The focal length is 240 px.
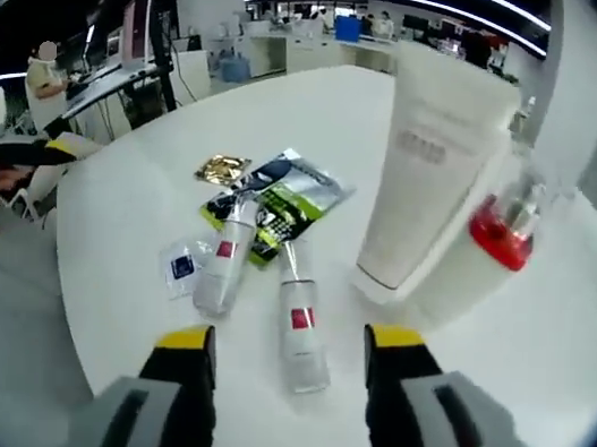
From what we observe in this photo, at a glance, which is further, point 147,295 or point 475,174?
point 147,295

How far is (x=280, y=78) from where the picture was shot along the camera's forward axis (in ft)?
2.163

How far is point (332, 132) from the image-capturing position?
15.37 inches

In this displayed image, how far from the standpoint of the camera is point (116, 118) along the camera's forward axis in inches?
48.47

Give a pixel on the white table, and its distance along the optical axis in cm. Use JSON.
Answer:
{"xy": [133, 224], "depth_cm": 24.2}

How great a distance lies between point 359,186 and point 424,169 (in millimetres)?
194

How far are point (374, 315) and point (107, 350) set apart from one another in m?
0.245

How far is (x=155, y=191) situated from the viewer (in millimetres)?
283

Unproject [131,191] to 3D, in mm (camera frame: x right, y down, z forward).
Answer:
(-243, -46, 284)

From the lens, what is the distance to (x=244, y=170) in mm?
311

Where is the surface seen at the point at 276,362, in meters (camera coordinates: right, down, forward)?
(-0.015, 0.105, 0.156)

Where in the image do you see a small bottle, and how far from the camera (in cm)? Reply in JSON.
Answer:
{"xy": [300, 337], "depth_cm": 14.3}

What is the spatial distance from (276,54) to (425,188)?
13.194ft

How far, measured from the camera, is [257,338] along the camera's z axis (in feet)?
0.552

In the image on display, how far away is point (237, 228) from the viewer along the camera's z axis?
0.666ft

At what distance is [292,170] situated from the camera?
30.4 cm

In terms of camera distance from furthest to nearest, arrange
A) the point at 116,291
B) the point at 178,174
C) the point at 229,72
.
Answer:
1. the point at 229,72
2. the point at 178,174
3. the point at 116,291

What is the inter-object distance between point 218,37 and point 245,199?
4.296 meters

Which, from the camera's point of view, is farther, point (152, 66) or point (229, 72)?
point (229, 72)
